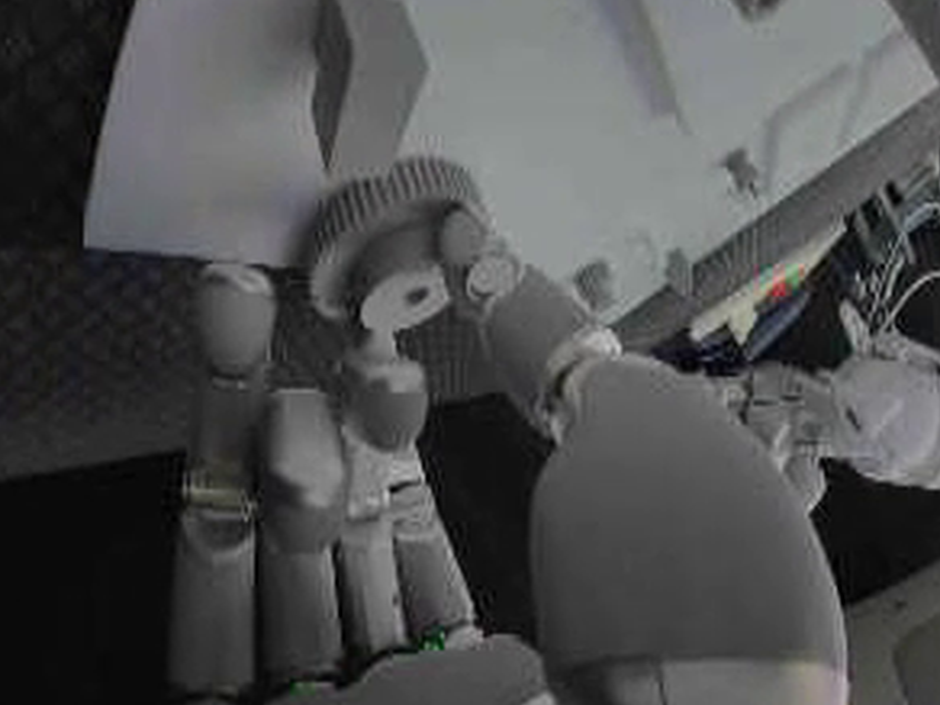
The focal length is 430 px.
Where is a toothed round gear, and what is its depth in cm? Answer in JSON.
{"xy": [413, 197], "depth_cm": 10.8}
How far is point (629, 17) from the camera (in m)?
0.095
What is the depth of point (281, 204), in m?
0.102
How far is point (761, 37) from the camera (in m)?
0.105
